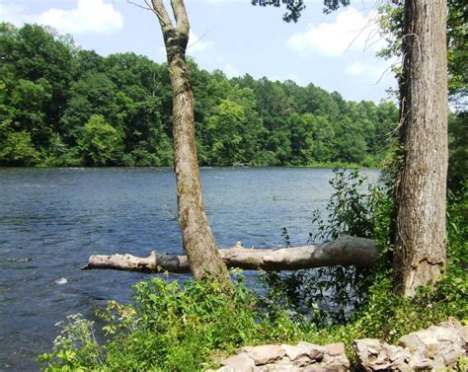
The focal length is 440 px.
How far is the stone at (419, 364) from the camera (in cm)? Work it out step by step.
Endpoints: (409, 363), (433, 363)
Physical size: about 26.0 cm
Size in the image = 433 - 409 = 24 px
Depth = focal length * physical size / size in the image = 440 * 26.0 / 24 = 476.7 cm
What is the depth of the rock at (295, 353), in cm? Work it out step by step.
Endpoints: (285, 352), (306, 352)
Physical size: about 23.2 cm
Size in the image = 306 - 285 = 21 px
Depth = focal length * physical size / size in the image = 440 * 23.2 / 21 = 486.1 cm
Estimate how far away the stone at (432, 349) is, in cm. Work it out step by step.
Endpoints: (431, 340), (431, 358)
Physical size: about 20.7 cm
Size in the image = 358 - 340 = 18 px
Depth = focal length * physical size / size in the image = 440 * 20.7 / 18 = 506.0 cm
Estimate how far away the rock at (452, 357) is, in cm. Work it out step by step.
Endpoints: (443, 361), (465, 351)
Physical size: about 26.6 cm
Size in the image = sqrt((465 - 443)^2 + (361 - 351)^2) = 24 px
Depth = focal length * physical size / size in the image = 440 * 26.6 / 24 = 487.7 cm
